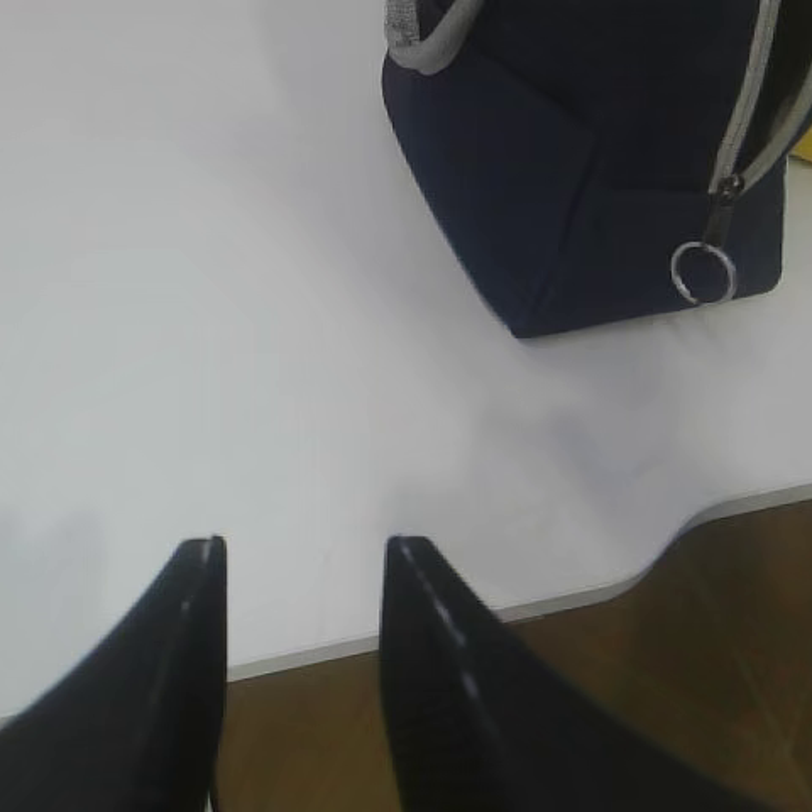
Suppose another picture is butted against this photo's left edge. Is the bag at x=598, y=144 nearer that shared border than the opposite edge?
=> No
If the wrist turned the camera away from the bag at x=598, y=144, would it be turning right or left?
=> Left
